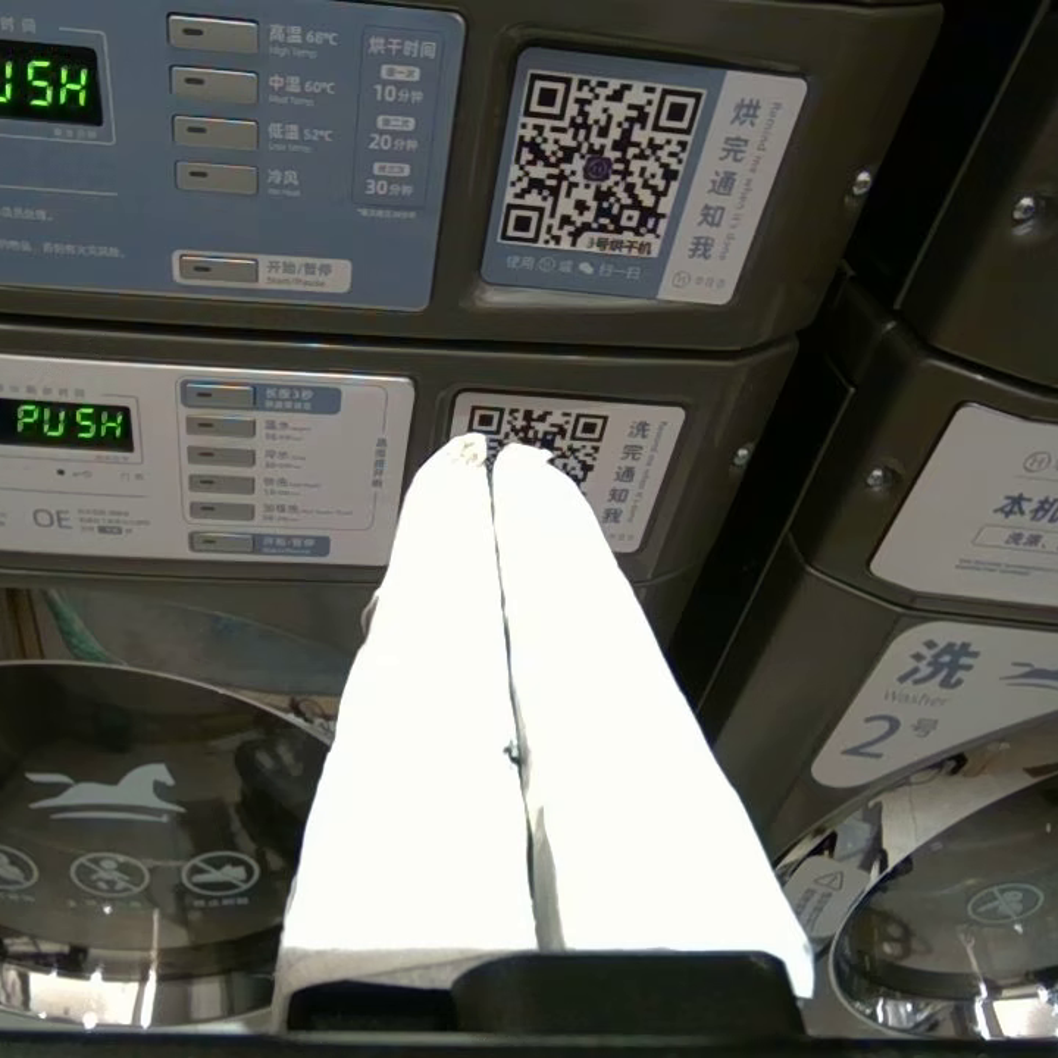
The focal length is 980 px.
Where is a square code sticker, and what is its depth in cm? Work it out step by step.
Location: (644, 149)
Opposite edges: (500, 164), (768, 195)
Size in the image = sqrt((768 - 500)^2 + (195 - 164)^2) = 270 px
True size ≈ 10.0 cm
Distance = focal length * true size / size in the image = 980 * 10.0 / 270 = 36.3 cm
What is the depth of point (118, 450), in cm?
40.5
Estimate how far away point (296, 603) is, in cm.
47.4
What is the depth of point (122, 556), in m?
0.445
